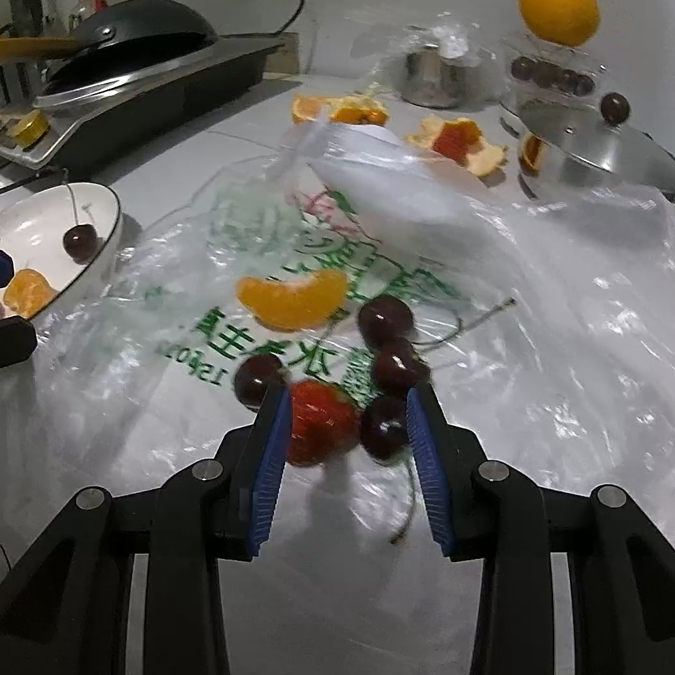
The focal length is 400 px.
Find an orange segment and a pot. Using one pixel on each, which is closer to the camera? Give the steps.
Orange segment: pixel (302, 302), depth ≈ 20.7 cm
Pot: pixel (570, 146), depth ≈ 26.7 cm
Comparison: 20.7 < 26.7
Closer: orange segment
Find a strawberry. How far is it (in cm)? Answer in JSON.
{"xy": [323, 411], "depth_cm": 15.3}
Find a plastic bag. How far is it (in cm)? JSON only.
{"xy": [621, 367], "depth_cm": 13.4}
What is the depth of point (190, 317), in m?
0.220
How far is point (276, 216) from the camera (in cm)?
24.0
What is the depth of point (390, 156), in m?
0.181
